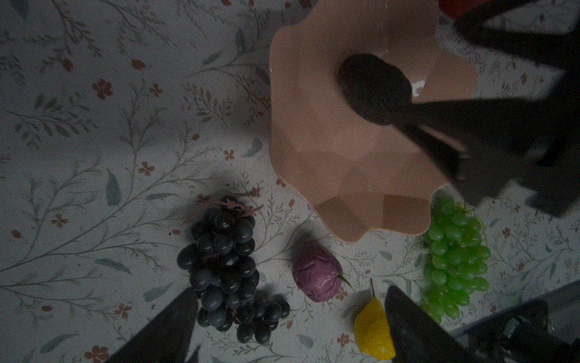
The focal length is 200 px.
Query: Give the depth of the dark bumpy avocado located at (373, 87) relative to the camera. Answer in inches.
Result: 8.4
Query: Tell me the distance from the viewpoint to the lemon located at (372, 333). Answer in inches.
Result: 9.8
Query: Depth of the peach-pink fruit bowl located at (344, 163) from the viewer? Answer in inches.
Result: 10.3
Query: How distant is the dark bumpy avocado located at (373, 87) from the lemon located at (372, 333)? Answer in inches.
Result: 10.5
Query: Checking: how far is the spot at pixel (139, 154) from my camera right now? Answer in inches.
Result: 8.2
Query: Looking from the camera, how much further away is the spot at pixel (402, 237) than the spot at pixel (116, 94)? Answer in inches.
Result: 4.1
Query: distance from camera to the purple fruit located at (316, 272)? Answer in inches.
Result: 8.4
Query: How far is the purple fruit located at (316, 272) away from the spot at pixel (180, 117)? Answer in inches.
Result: 8.3
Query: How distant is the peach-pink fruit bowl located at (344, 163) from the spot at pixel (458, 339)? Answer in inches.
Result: 14.3
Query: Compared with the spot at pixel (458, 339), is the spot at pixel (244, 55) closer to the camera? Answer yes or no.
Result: yes
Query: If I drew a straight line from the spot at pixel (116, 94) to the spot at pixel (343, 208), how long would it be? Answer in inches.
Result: 10.1
